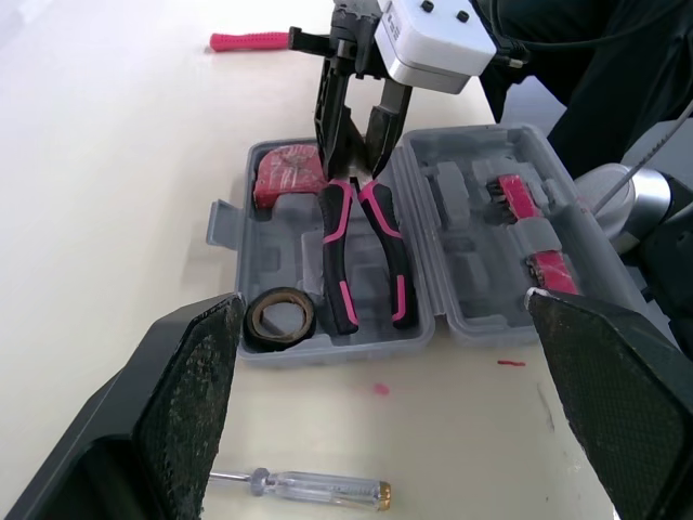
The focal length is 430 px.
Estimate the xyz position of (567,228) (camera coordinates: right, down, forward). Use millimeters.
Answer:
(150, -23, 290)

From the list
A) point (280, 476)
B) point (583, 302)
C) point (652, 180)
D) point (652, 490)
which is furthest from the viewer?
point (652, 180)

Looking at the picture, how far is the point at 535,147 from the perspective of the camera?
0.333 m

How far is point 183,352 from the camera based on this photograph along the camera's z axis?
66 mm

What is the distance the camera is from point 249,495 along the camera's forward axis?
0.223m

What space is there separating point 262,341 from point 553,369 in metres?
0.176

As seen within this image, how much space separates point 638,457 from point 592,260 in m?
0.233

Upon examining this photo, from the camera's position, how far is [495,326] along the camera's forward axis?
0.243 metres

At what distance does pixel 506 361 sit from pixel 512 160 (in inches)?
6.45

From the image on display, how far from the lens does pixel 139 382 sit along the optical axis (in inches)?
2.40

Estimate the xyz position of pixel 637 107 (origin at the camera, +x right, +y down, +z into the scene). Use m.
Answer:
(0.529, -0.285, 0.773)

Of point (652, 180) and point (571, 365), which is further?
point (652, 180)

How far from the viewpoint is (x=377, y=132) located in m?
0.272

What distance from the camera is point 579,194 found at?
0.292 m

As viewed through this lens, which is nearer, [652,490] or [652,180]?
[652,490]

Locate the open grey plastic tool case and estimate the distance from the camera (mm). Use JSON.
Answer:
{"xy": [467, 260], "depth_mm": 285}

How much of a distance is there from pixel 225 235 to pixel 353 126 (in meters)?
0.114

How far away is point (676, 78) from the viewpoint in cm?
76.0
